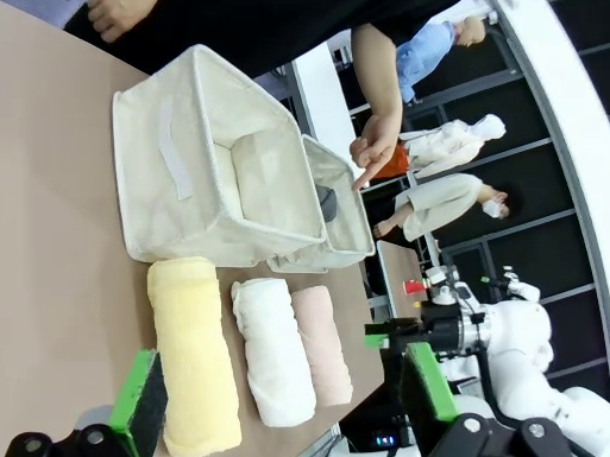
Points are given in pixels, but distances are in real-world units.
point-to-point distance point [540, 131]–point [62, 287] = 188.5 inches
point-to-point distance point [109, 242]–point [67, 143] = 4.6 inches
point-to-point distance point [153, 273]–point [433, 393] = 14.9 inches
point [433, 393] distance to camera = 4.4 inches
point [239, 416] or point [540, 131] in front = point [239, 416]
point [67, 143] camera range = 15.8 inches
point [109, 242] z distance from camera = 16.7 inches
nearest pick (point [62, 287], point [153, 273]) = point [62, 287]
